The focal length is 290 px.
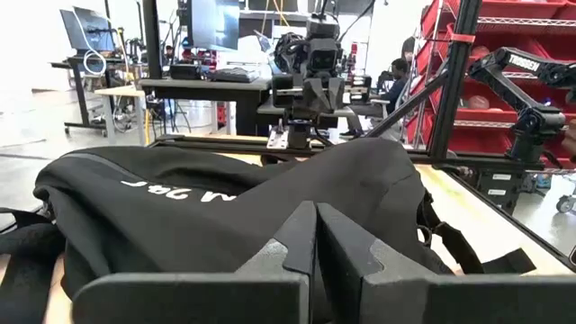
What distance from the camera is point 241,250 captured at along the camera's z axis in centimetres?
22.9

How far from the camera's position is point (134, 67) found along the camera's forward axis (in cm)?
345.1

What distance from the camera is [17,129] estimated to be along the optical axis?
3.259m

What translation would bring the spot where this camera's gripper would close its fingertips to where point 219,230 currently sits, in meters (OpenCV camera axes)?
(-0.069, 0.036, 0.132)

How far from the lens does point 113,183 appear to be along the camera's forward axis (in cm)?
31.4

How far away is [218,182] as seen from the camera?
37.2 cm

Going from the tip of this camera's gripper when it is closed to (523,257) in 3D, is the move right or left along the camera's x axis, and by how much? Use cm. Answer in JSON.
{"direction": "right", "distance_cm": 26.4}

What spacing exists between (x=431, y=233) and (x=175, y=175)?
32.9cm

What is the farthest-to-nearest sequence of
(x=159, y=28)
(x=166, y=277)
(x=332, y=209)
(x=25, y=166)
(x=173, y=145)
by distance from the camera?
(x=25, y=166) > (x=159, y=28) > (x=173, y=145) > (x=332, y=209) > (x=166, y=277)

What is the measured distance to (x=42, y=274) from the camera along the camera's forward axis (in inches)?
12.29

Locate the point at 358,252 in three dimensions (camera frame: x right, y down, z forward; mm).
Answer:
(16, 20, 67)

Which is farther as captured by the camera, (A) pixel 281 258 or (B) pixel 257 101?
(B) pixel 257 101

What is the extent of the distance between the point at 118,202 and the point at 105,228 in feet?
0.086

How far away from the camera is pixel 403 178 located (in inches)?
10.79

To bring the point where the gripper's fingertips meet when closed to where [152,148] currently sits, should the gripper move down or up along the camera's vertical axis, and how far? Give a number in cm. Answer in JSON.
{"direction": "up", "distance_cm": 4.2}

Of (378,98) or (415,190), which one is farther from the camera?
(378,98)

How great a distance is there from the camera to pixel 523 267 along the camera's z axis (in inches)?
13.46

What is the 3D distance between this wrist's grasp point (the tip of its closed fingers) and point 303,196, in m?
0.159

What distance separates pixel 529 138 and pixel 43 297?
0.992m

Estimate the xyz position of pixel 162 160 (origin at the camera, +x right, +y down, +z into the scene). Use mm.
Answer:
(-175, -6, 398)

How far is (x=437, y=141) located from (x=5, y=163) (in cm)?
338.7

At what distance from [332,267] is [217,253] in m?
0.169

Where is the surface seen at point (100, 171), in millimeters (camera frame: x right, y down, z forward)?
(-222, 8, 338)

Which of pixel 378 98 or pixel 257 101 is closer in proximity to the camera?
pixel 257 101

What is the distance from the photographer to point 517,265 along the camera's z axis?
0.346m

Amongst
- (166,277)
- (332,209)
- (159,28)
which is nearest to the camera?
(166,277)

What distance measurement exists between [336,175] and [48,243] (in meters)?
0.333
